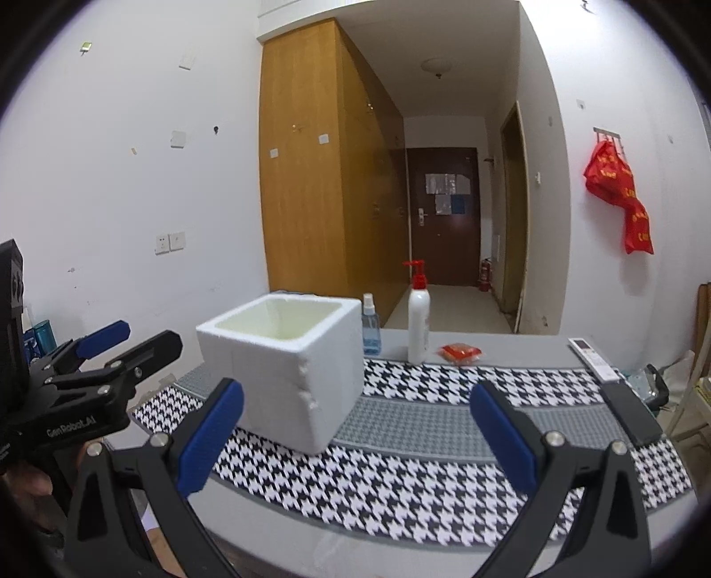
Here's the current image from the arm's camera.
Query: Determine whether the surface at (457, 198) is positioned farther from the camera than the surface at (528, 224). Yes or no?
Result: Yes.
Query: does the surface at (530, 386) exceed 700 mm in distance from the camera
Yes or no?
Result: No.
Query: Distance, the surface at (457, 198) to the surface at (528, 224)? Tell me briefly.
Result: Around 1955 mm.
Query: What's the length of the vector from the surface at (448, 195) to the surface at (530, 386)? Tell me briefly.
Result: Around 3726 mm, point to point.
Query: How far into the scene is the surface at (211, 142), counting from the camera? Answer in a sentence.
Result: I'd say 1181 mm.
